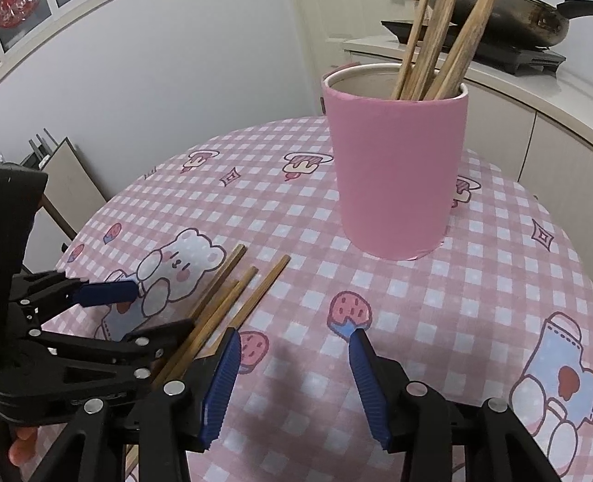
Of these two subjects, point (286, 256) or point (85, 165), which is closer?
point (286, 256)

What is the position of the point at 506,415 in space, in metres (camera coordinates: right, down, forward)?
(0.062, 0.049, 0.054)

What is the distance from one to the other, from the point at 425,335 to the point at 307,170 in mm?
187

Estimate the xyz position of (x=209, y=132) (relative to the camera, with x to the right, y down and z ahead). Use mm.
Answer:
(-487, -622, 1475)

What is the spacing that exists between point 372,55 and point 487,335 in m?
0.49

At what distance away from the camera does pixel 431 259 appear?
175 mm

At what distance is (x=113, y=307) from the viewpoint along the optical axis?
0.20 m

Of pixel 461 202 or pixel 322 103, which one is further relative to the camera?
pixel 322 103

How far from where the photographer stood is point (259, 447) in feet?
0.38

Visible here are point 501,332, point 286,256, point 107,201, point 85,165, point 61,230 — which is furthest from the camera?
point 107,201

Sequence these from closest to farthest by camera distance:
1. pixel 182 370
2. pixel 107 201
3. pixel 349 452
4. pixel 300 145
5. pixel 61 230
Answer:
1. pixel 349 452
2. pixel 182 370
3. pixel 300 145
4. pixel 61 230
5. pixel 107 201

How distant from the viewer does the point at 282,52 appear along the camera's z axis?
1351 mm

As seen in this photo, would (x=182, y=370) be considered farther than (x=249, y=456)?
Yes

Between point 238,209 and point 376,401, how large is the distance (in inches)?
8.07

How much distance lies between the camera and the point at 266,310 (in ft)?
0.57

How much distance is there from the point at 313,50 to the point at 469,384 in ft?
5.44

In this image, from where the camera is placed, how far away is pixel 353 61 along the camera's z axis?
1.561 feet

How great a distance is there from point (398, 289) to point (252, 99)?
5.194 feet

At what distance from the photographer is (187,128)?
55.03 inches

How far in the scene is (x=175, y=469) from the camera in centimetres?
4.3

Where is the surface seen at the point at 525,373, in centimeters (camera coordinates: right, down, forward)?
(13.0, 7.0, 10.7)

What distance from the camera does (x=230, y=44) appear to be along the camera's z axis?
120.7cm

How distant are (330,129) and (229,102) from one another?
4.960ft
